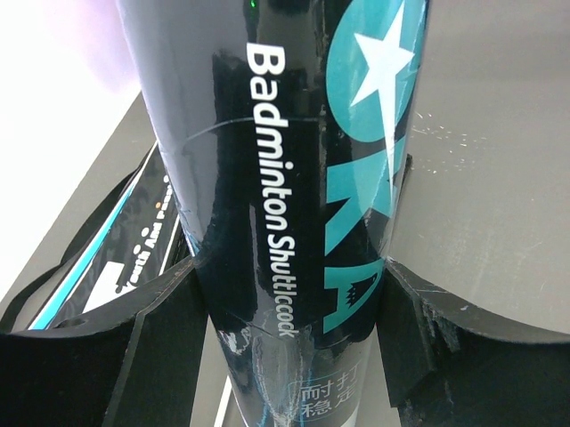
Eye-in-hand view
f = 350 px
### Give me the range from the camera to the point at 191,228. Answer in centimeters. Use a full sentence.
The camera is separated from the point at 191,228 by 9.5 cm.

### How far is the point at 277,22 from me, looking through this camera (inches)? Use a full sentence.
Measured from the camera, the point at 277,22 is 2.2 in away.

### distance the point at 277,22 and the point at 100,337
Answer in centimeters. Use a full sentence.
The segment joining the point at 277,22 and the point at 100,337 has a length of 6.4 cm.

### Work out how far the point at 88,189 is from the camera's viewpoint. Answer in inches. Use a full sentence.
The point at 88,189 has a depth from the camera of 23.3 in.

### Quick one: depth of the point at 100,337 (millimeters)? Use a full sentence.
Along the camera's viewing axis, the point at 100,337 is 63 mm out.

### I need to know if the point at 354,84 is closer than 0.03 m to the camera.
no

